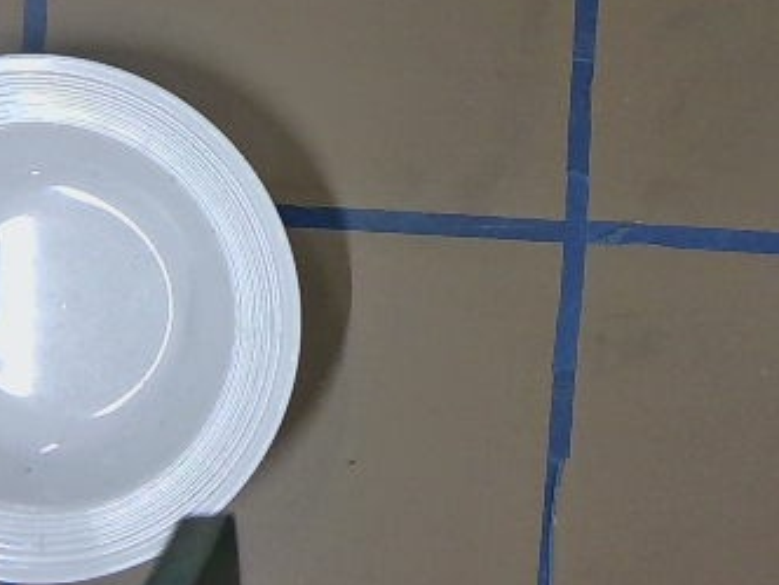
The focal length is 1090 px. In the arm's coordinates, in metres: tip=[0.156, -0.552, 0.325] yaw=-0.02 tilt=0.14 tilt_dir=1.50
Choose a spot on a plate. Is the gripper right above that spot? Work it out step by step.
Plate: at (38, 304)
Where the gripper would land: (509, 290)
Error right in the picture ≈ -0.207 m
Error up in the picture ≈ 0.000 m
Picture right, in the arm's axes = (cos(yaw), sin(yaw)) = (cos(-0.02), sin(-0.02)) = (1.000, -0.020)
Picture up, in the arm's axes = (-sin(yaw), cos(yaw)) = (0.020, 1.000)
Move = error right × picture right + error up × picture up = -0.207 × (1.000, -0.020) + 0.000 × (0.020, 1.000) = (-0.207, 0.004) m
Target = tip + move = (0.156, -0.552) + (-0.207, 0.004) = (-0.051, -0.548) m
Distance to move = √((-0.207)² + 0.004²) = 0.207 m
Lined up (within 0.02 m)? 0.207 ≥ 0.02, so no
